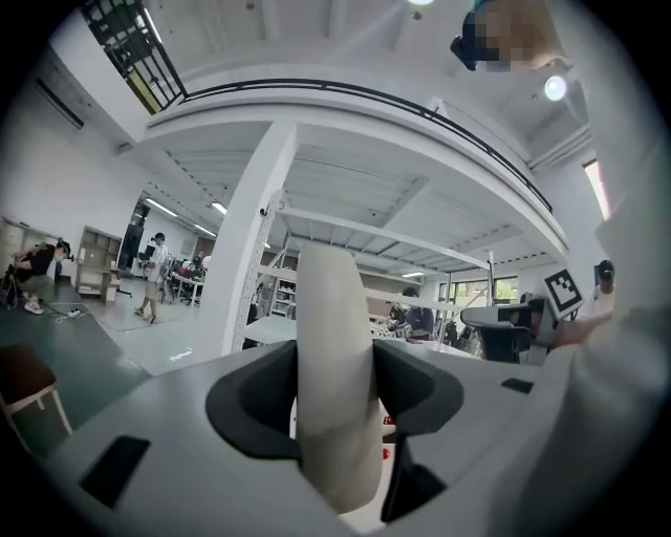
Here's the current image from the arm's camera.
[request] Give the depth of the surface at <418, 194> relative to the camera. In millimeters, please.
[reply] around 1725 mm
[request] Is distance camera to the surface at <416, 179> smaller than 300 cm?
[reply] yes
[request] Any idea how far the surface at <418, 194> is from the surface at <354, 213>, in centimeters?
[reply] around 133.1 cm
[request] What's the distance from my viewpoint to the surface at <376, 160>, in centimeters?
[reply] around 162.0 cm
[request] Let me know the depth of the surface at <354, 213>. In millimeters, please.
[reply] around 2876 mm
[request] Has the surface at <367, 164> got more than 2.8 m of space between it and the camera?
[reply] no
